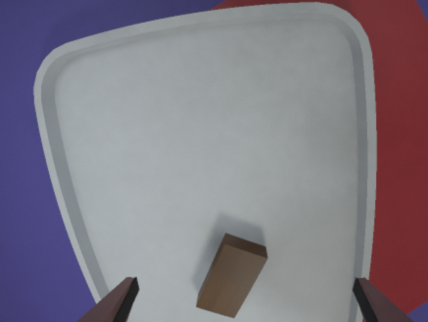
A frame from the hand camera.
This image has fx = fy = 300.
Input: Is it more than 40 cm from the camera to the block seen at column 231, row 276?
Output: No
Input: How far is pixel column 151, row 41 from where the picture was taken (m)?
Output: 0.178 m
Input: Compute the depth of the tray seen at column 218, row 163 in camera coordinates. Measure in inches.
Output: 7.7 in
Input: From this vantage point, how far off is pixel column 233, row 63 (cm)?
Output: 17.8 cm
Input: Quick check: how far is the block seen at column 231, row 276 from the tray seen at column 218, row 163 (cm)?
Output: 8.0 cm
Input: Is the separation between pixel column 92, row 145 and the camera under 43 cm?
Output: Yes
